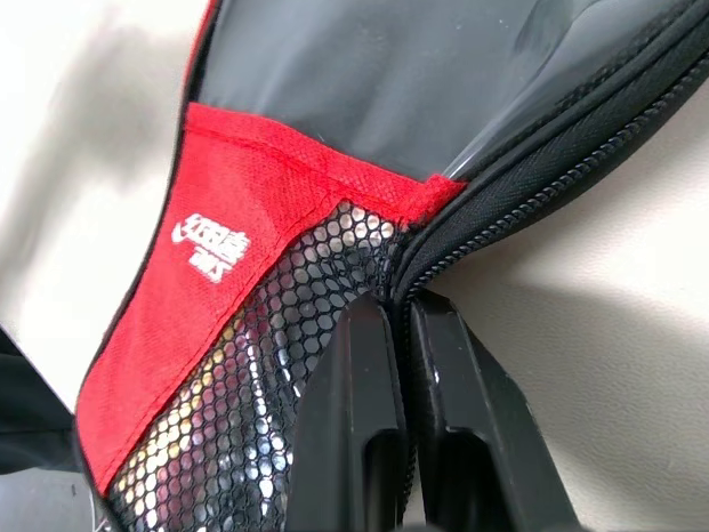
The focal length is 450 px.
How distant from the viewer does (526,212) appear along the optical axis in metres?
0.08

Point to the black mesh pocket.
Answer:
[274,368]

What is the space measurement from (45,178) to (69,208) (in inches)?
1.55

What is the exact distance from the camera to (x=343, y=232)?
0.339 ft

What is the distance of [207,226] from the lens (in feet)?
0.43

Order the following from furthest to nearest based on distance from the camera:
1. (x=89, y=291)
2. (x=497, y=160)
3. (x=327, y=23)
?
(x=89, y=291)
(x=327, y=23)
(x=497, y=160)

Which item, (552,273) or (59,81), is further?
(59,81)

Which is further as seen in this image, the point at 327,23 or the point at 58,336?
the point at 58,336

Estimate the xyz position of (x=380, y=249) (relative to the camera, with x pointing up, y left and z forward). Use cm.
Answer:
(0.4, -0.6, 9.6)

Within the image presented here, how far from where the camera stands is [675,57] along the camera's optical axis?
6.9 centimetres

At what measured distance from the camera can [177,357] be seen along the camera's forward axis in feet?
0.41

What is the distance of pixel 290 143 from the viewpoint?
0.391ft

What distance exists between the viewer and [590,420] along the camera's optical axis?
89 mm

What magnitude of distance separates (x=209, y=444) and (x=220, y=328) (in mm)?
29

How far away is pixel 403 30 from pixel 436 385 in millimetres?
87

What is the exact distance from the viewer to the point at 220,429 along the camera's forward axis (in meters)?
0.11

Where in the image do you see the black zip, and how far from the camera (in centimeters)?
(558, 127), 7.4 centimeters

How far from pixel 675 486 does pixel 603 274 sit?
0.04 meters

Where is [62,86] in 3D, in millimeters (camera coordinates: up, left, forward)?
(110, 178, 269)
